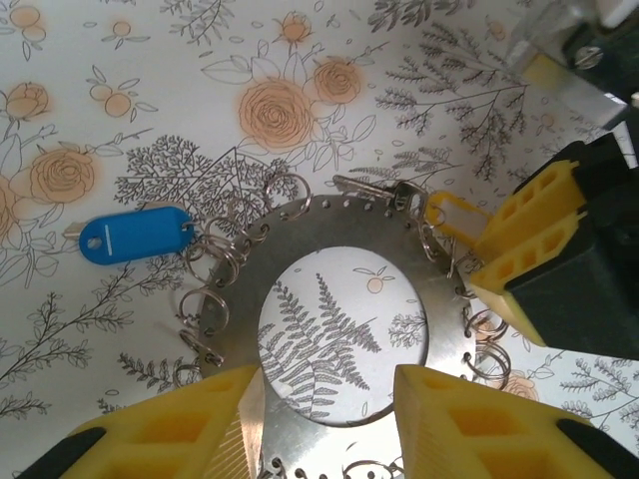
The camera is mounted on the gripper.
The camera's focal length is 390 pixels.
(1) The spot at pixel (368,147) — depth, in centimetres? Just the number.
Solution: 21.5
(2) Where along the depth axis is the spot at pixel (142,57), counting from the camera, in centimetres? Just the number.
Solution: 19.7
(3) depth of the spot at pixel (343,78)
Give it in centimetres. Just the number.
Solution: 22.0
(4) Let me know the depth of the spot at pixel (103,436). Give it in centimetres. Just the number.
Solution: 6.2
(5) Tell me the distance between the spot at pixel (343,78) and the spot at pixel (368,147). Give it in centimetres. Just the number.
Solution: 4.3
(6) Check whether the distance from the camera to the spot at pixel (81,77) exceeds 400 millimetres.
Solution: No
